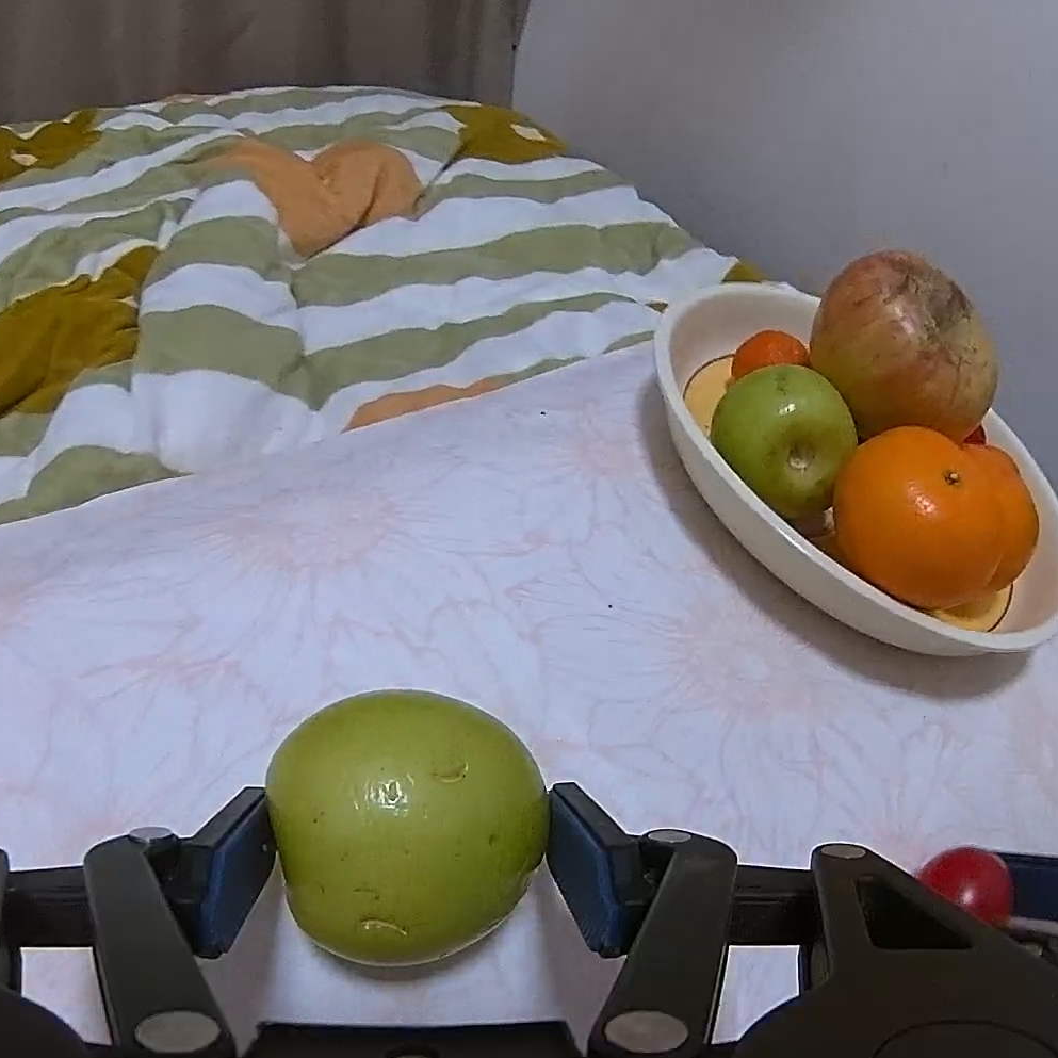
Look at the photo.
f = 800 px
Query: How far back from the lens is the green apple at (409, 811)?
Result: About 126 mm from the camera.
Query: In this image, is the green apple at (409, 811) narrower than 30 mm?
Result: No
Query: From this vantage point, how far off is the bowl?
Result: Depth: 293 mm.
